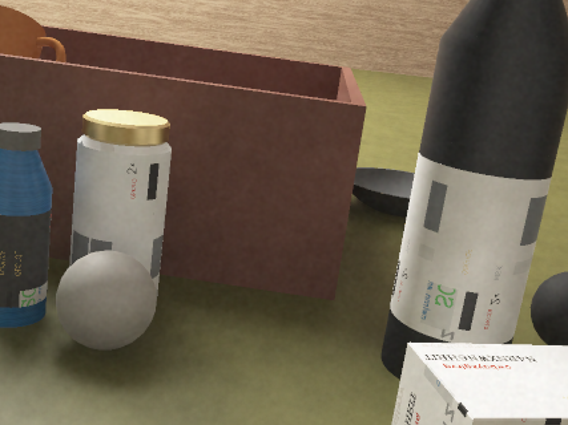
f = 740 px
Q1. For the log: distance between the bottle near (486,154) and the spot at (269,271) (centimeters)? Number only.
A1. 24.2

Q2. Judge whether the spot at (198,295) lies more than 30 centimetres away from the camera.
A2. Yep

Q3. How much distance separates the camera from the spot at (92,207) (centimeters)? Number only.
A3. 52.1

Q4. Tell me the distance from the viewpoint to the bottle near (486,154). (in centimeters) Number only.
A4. 46.3

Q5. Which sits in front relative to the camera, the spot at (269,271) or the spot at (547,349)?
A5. spot at (547,349)

